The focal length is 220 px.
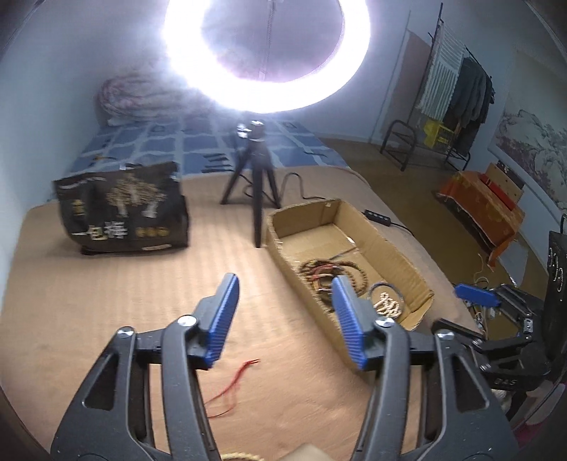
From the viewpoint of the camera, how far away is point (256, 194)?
350 mm

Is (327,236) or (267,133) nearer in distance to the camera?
(327,236)

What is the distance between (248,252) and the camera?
1.188 feet

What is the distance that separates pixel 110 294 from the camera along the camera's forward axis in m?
0.242

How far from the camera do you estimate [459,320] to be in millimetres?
306

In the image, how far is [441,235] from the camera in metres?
1.089

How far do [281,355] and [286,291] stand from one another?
0.333ft

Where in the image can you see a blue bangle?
(385,286)

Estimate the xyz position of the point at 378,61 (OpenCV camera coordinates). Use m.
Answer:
(0.830, -1.428, 1.394)

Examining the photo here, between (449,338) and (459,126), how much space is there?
8.623 ft

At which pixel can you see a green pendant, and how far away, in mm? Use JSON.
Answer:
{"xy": [230, 385], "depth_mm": 202}

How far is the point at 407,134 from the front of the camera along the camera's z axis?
177.8 cm

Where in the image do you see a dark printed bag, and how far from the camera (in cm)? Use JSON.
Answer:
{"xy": [124, 209], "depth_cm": 26.6}

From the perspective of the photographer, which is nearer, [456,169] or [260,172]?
[260,172]

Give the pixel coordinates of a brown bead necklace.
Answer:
(358, 275)

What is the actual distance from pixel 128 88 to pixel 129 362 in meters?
1.080

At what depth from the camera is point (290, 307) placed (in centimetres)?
29.9

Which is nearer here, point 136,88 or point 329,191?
point 329,191

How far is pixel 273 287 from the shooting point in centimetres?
32.0

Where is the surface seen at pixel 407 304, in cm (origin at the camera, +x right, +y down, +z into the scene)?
(21.2, 13.8, 31.5)

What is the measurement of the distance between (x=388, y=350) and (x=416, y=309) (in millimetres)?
315

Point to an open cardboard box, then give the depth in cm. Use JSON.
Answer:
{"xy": [390, 248], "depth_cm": 34.3}

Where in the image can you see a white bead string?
(388,305)
